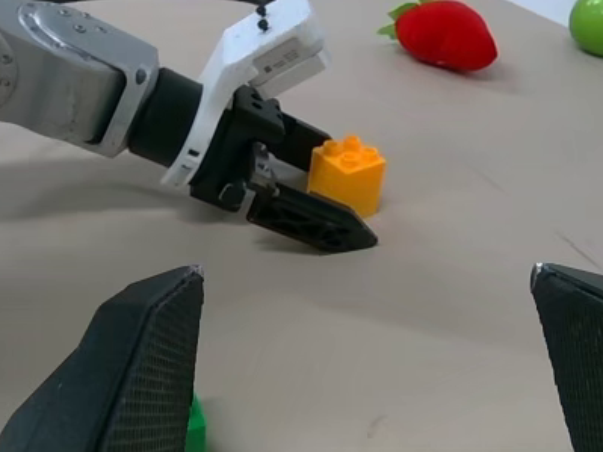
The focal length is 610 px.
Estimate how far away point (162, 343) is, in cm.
7.9
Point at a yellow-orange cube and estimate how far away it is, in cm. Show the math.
Position in the image: (346, 168)
Opposite edges: (310, 167), (381, 181)
Apparent size = √((381 - 310)² + (181 - 167)²) = 72 px
Actual size ≈ 4.3 cm
Depth = focal length × actual size / apparent size = 610 × 4.3 / 72 = 36.4 cm
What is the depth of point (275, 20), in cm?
29.1
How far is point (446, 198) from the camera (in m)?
0.400
